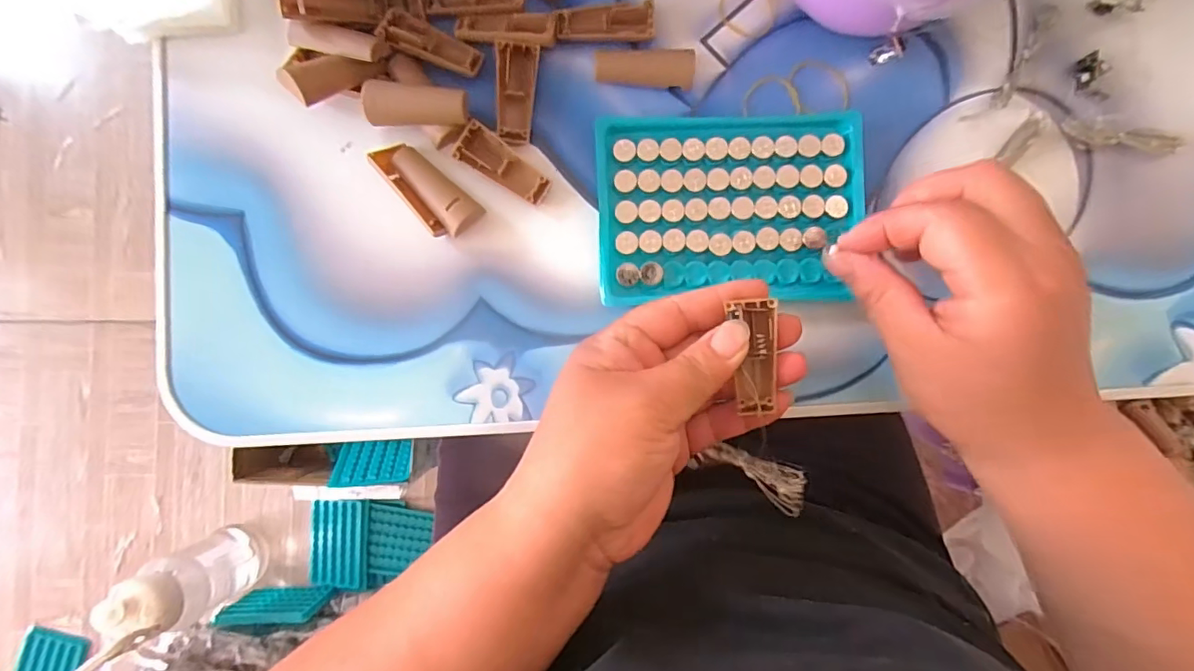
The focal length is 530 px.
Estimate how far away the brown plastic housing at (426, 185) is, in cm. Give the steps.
Endpoints: (379, 149), (462, 232)
Real size ~ 5.8 cm
Size in pixels = sqrt((462 - 379)**2 + (232 - 149)**2) = 117 px
Depth = focal length * real size / size in pixels = 530 * 5.8 / 117 = 26.3 cm
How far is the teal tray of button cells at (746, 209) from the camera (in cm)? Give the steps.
Endpoints: (597, 209), (865, 209)
Real size ~ 13.3 cm
Size in pixels = 865 - 597 = 268 px
Depth = focal length * real size / size in pixels = 530 * 13.3 / 268 = 26.3 cm
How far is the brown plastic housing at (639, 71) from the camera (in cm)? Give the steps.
Endpoints: (594, 67), (695, 69)
Real size ~ 5.2 cm
Size in pixels = sqrt((695 - 594)**2 + (69 - 67)**2) = 101 px
Depth = focal length * real size / size in pixels = 530 * 5.2 / 101 = 27.3 cm
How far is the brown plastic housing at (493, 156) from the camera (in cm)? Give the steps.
Endpoints: (459, 135), (545, 193)
Real size ~ 5.2 cm
Size in pixels = sqrt((545 - 459)**2 + (193 - 135)**2) = 104 px
Depth = focal length * real size / size in pixels = 530 * 5.2 / 104 = 26.5 cm
